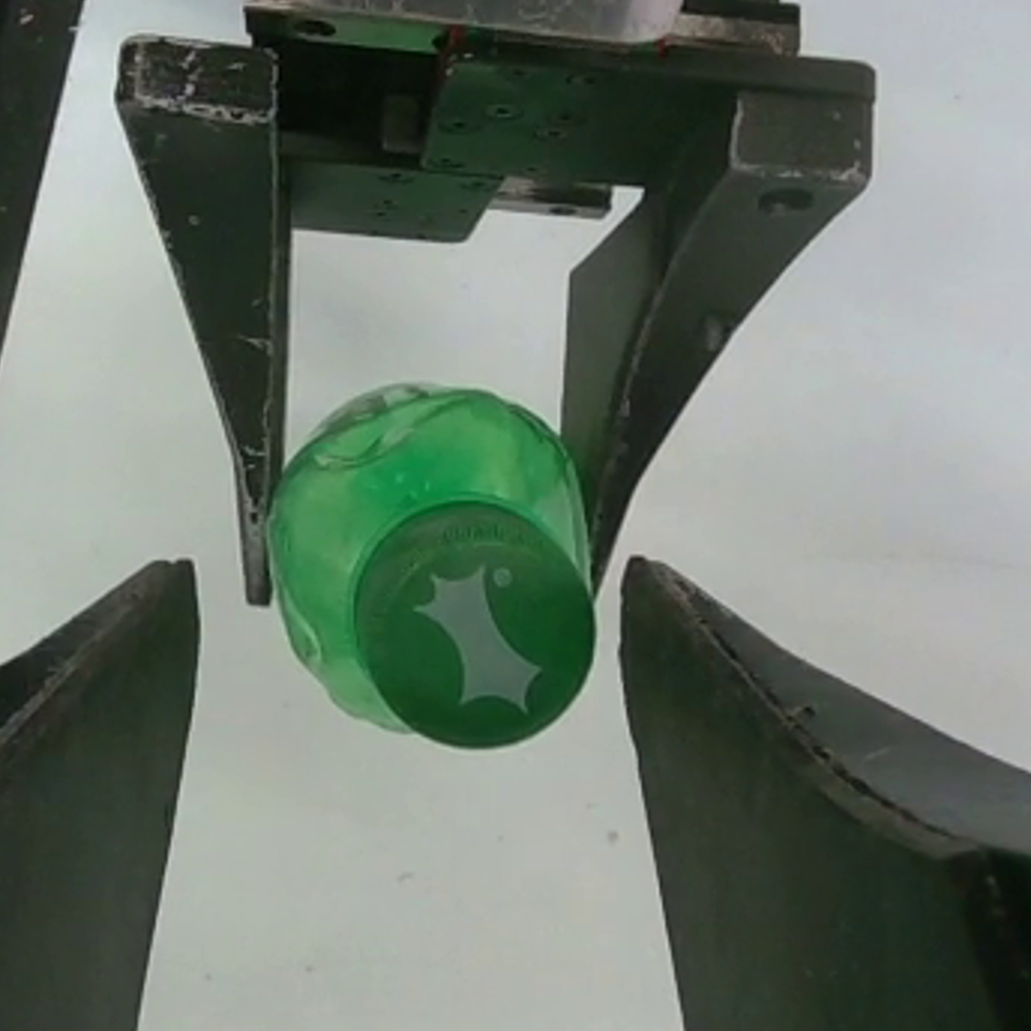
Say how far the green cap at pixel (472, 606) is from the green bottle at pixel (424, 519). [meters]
0.015 m

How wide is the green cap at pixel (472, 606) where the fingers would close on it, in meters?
0.031 m

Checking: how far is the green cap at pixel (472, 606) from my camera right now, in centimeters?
14.4 cm

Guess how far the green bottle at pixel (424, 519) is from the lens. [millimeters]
154 mm

